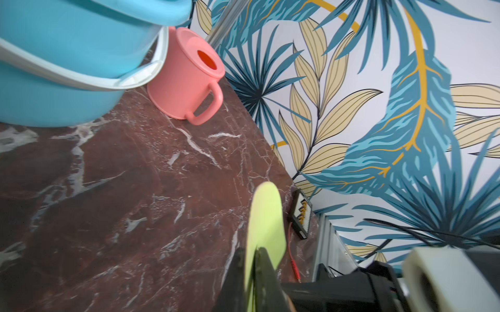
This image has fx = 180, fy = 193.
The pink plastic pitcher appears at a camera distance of 10.9 in.
